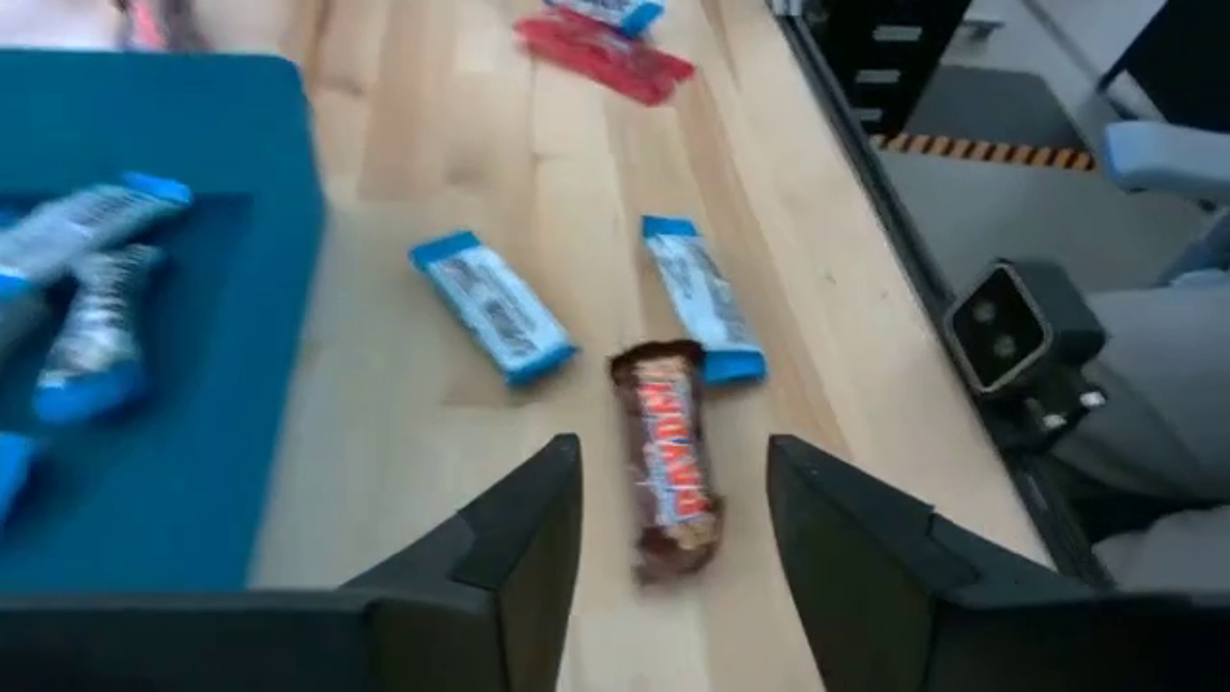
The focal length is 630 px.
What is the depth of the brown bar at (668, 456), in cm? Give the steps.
Physical span: about 8.9 cm
Edge pixels: (654, 340), (683, 575)
Span in the image = sqrt((683 - 654)^2 + (575 - 340)^2) = 237 px
Distance = focal length * physical span / span in the image = 630 * 8.9 / 237 = 23.7 cm
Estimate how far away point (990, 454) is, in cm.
26.0
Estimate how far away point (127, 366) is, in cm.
22.6
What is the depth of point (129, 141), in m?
0.277
